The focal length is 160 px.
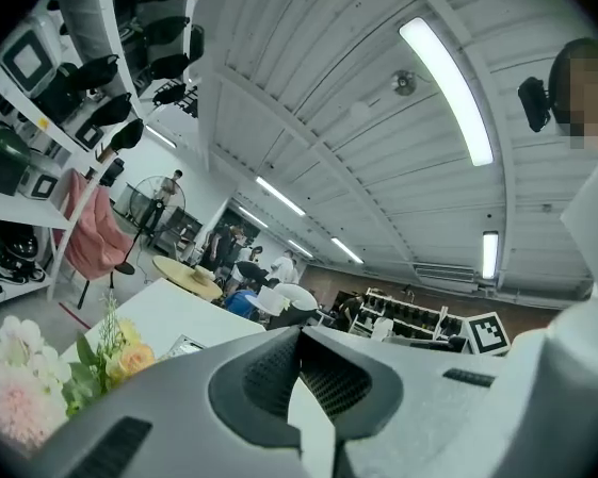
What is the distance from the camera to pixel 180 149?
11.644 ft

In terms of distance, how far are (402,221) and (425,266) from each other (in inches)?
60.27

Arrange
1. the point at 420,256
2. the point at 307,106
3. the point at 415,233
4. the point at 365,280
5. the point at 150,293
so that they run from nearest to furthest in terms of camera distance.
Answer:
the point at 150,293, the point at 307,106, the point at 415,233, the point at 420,256, the point at 365,280

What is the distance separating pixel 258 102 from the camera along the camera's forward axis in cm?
168.7

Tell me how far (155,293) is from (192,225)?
4098mm

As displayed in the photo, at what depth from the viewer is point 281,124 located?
1867 mm

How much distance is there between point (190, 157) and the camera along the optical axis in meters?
3.695

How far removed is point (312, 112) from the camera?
1.753 meters

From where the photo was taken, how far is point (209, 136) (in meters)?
2.815

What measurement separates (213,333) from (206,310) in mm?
184

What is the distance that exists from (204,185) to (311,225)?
10.429ft

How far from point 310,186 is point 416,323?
368.6cm

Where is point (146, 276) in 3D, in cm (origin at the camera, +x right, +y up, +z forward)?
(-237.6, -54.9, 189.6)

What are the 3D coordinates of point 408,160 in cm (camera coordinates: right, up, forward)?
(133.0, 97.6, 165.3)

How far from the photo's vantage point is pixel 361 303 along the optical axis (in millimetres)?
4037

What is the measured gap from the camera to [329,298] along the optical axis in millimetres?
5020

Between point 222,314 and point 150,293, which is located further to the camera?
point 222,314

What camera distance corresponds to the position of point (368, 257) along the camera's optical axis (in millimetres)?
4554

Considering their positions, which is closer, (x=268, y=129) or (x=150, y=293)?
(x=150, y=293)

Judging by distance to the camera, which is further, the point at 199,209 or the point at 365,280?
the point at 365,280

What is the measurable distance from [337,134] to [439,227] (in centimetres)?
217.1

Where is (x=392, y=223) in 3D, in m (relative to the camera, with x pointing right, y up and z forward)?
(1.778, 0.320, 2.821)

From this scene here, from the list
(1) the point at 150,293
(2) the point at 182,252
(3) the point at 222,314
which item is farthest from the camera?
(2) the point at 182,252
